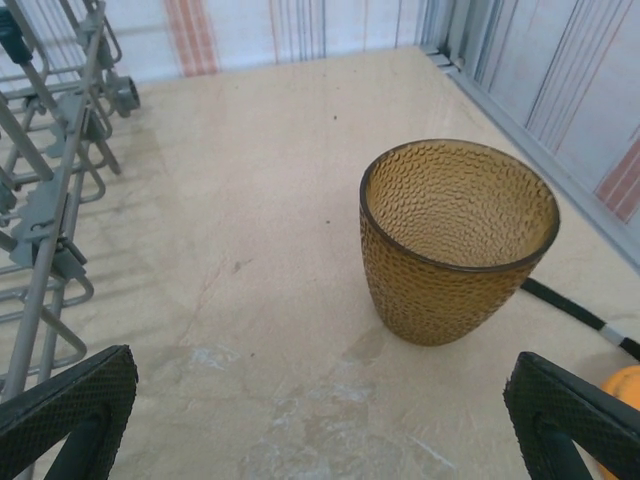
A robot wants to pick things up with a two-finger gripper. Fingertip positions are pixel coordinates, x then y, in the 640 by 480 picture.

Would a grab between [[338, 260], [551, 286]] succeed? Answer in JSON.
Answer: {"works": true}

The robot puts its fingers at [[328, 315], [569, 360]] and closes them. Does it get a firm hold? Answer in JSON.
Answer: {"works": false, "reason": "slips"}

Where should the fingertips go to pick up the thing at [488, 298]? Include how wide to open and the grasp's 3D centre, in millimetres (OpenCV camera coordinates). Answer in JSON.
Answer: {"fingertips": [[343, 217], [553, 277]], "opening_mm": 90, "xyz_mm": [53, 3, 169]}

